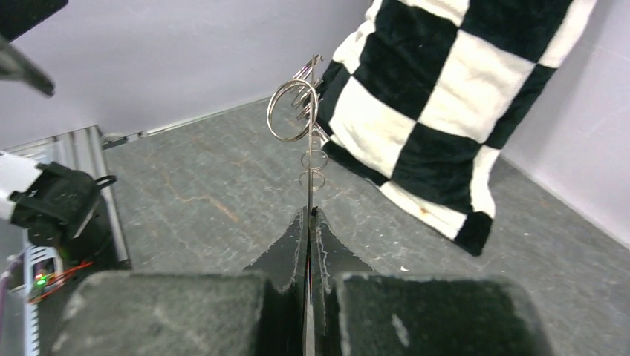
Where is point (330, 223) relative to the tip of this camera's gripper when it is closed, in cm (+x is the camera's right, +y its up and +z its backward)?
(3.1, -5.7, -38.6)

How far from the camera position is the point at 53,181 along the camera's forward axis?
1.270 ft

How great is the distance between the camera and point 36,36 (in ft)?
1.763

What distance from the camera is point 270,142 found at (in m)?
0.663

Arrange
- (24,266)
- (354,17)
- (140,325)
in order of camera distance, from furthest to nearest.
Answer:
(354,17) > (24,266) > (140,325)

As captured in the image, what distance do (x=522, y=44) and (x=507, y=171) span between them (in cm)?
27.4

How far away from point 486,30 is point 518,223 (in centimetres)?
32.6

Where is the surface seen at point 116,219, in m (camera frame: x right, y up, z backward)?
(-0.323, -0.067, -0.522)

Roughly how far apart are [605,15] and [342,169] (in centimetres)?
46.8

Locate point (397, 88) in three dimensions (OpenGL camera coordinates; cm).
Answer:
(13.2, 14.3, -50.7)

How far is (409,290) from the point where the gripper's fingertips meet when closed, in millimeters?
118

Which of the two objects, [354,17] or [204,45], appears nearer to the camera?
[204,45]

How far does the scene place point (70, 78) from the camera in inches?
23.66

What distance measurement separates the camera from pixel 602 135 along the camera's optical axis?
0.533 meters

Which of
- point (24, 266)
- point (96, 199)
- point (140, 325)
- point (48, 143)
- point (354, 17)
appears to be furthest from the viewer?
point (354, 17)

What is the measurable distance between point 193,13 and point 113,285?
0.727 m

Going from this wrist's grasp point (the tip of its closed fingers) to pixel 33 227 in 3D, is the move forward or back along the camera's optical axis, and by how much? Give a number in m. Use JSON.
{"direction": "forward", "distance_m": 0.219}

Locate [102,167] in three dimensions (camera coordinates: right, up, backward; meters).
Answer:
(-0.395, 0.021, -0.596)

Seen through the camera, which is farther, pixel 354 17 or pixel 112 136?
pixel 354 17

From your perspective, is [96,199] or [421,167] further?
[421,167]

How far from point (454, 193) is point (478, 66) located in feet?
0.662

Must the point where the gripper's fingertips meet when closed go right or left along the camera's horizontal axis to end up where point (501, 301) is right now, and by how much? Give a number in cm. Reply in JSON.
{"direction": "right", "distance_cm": 2.0}

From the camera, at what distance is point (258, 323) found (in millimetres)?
33

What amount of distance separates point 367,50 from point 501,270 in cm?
41.5

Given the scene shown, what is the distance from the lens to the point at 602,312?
0.453 m

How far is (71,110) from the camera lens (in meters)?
0.637

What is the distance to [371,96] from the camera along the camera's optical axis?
1.773 feet
